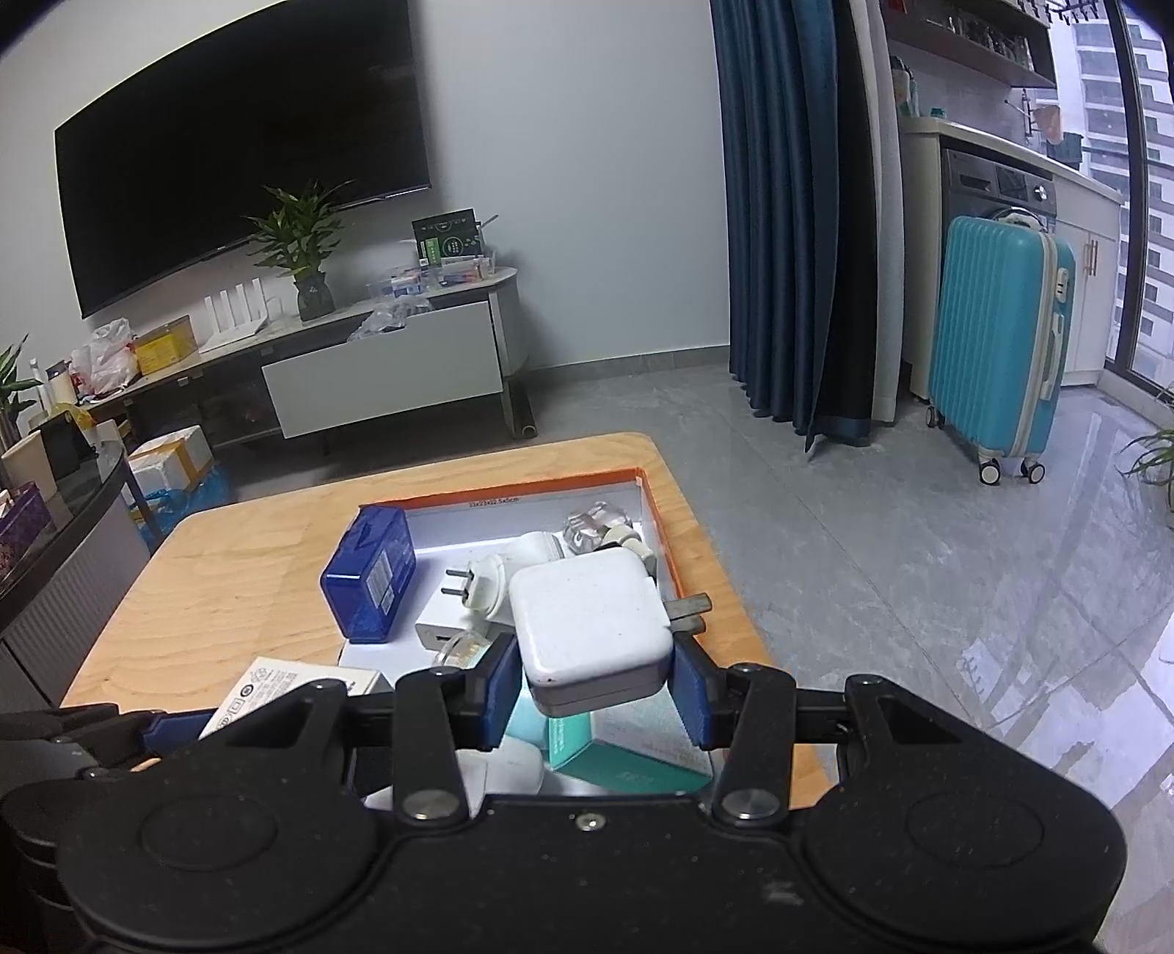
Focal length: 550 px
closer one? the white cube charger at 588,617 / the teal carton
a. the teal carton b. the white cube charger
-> b. the white cube charger
